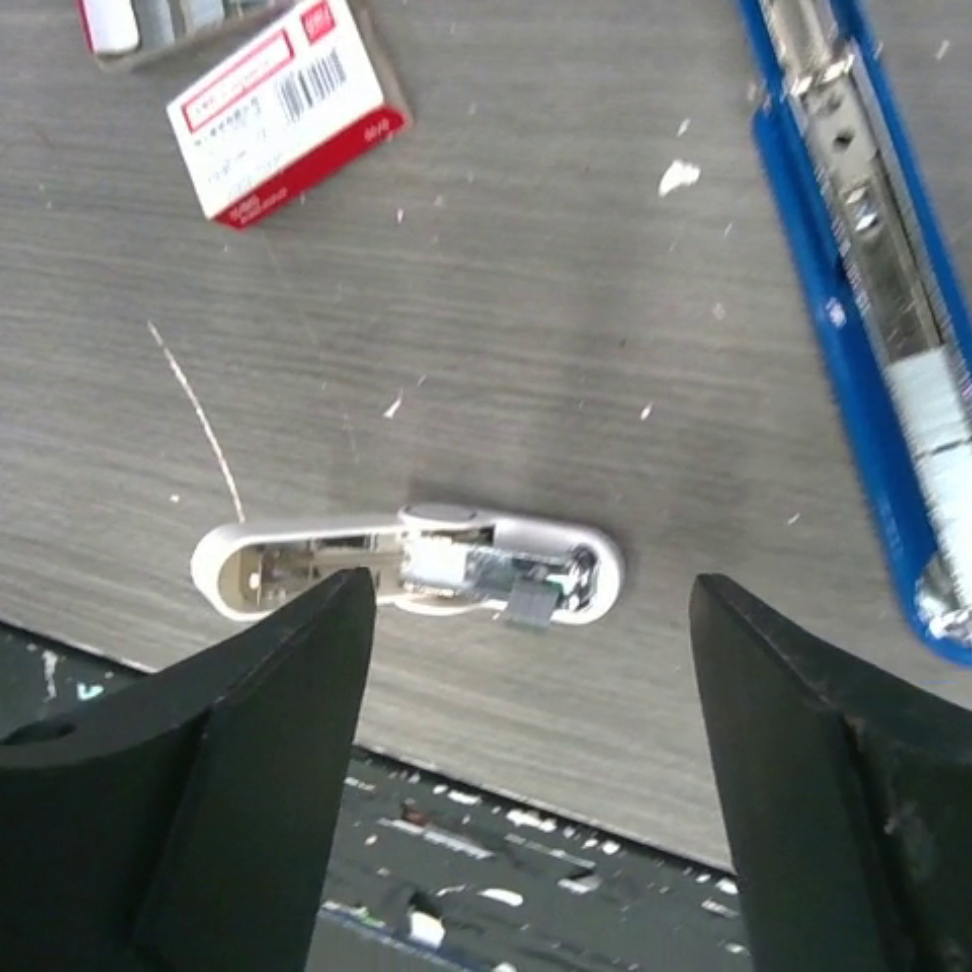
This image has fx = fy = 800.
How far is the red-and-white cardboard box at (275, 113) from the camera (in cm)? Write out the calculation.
Actual size ≈ 6.9 cm
Opposite edges: (189, 168), (380, 48)
Size in pixels = √((380 − 189)² + (168 − 48)²) = 226 px
Depth = focal length × actual size ÷ size in pixels = 800 × 6.9 ÷ 226 = 24.4 cm
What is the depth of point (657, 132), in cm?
21.2
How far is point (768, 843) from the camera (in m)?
0.107
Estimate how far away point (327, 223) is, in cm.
24.6
